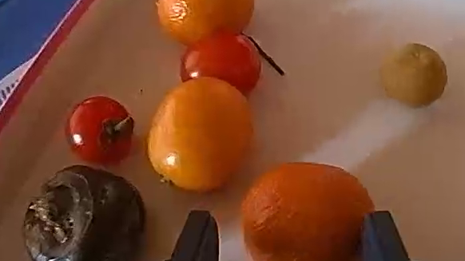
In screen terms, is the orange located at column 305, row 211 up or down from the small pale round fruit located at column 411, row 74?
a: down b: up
a

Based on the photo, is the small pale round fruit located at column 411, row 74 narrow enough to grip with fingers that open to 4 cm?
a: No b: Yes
b

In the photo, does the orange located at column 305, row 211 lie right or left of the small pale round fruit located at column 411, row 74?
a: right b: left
b

